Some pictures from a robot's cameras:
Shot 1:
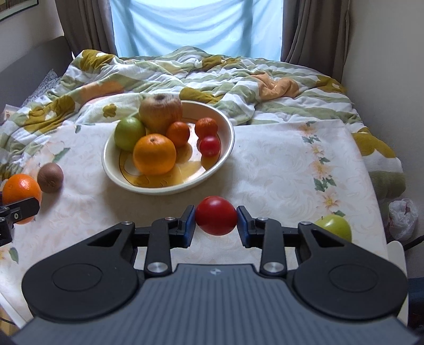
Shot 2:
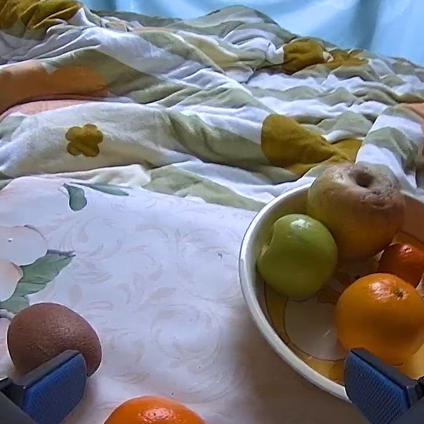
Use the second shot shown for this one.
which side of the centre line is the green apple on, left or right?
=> right
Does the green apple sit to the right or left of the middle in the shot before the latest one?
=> right
